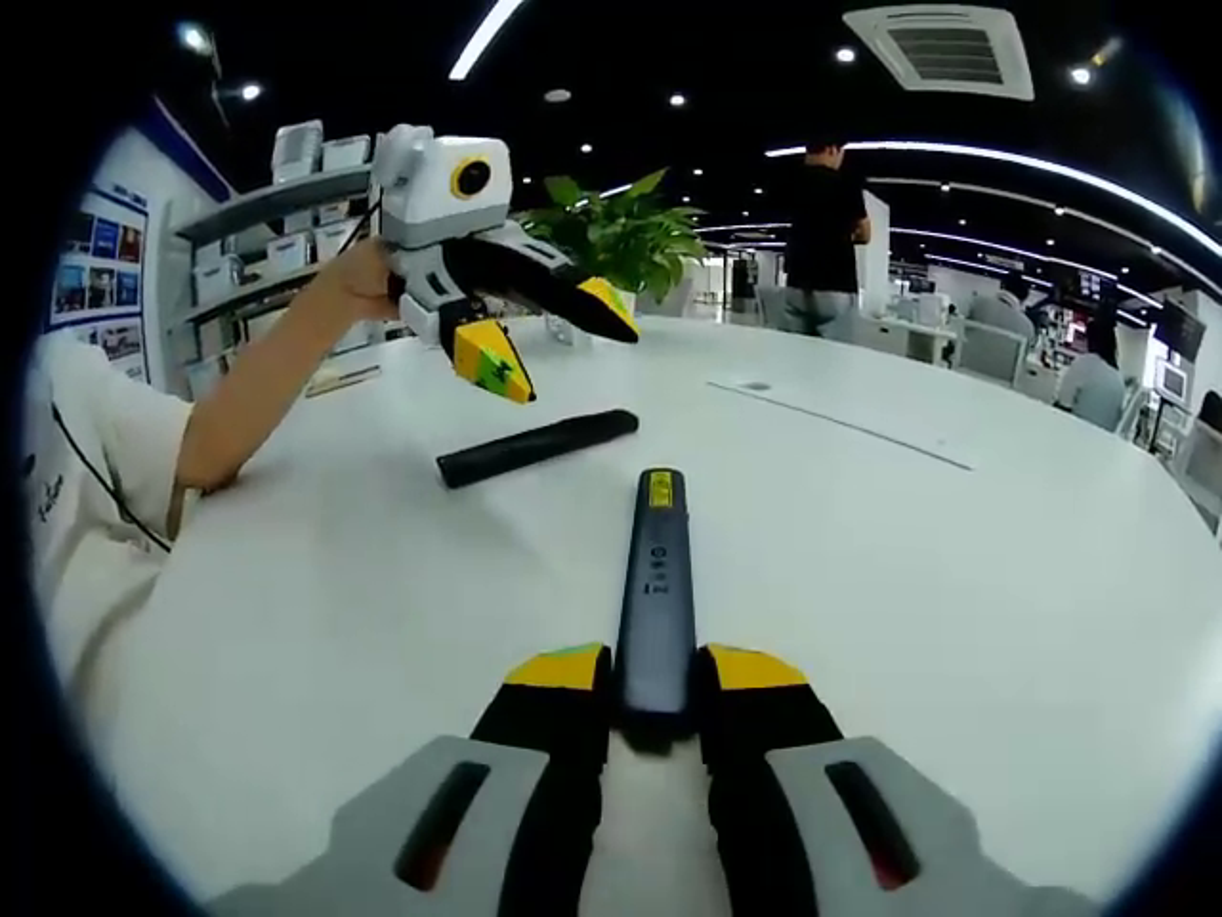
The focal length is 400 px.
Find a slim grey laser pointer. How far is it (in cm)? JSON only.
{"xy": [655, 574], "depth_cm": 14.1}
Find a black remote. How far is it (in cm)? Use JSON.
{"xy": [537, 446], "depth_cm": 26.2}
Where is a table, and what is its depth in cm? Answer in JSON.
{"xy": [955, 574], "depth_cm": 14.5}
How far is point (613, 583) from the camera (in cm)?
15.8
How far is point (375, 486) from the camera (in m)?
0.23
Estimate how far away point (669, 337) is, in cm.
82.4
